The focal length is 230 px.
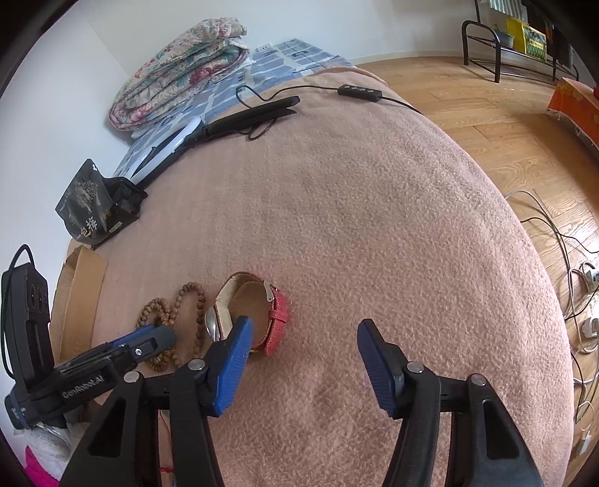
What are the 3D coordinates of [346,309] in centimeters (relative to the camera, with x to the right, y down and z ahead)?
(3.0, 3.3, 14.9)

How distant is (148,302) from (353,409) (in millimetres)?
236

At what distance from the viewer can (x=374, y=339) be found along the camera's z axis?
0.10m

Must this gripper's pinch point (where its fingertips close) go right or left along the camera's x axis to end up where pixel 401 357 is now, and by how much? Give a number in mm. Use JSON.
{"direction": "right", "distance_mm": 40}

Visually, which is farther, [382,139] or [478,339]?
[382,139]

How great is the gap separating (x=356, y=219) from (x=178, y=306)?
18.1 centimetres

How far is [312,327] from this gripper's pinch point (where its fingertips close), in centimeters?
2.5

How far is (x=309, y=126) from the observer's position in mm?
263

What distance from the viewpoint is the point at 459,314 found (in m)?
0.12

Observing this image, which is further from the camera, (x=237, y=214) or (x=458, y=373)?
(x=237, y=214)

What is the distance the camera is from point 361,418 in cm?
11.3

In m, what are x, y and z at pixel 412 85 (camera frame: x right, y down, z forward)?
(0.557, -0.877, 0.807)

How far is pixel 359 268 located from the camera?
0.16 m

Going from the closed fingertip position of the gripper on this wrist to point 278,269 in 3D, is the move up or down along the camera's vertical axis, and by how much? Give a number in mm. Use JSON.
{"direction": "up", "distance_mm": 29}

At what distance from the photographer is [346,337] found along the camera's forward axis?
0.14 metres

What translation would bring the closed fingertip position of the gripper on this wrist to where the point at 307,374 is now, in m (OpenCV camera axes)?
(0.003, 0.038, 0.009)

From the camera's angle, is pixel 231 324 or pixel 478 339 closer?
pixel 478 339

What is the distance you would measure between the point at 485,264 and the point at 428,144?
0.14 meters

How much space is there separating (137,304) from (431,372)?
11.70 inches

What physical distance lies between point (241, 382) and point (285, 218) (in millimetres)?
140

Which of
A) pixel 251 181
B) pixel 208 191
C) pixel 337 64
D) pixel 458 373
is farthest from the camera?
pixel 337 64

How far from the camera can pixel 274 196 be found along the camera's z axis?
0.22 metres

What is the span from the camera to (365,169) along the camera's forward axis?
19.6 cm

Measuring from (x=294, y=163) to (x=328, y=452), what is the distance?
0.26 m

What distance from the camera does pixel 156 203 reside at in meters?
0.32

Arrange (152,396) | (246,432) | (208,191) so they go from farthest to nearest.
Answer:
(208,191) > (246,432) > (152,396)

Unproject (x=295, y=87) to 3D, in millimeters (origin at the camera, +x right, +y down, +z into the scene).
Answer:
(-11, -312, 332)
